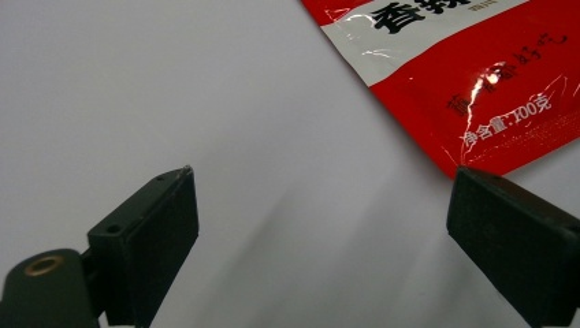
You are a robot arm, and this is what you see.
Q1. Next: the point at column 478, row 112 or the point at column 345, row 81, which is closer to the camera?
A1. point at column 478, row 112

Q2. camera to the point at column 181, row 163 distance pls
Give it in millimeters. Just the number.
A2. 153

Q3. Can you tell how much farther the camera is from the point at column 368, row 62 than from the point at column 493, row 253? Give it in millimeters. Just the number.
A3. 78

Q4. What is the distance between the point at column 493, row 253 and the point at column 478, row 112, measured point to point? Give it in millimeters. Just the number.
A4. 67

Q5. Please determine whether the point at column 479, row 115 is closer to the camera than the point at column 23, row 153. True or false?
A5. true

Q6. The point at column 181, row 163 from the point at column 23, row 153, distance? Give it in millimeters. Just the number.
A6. 110

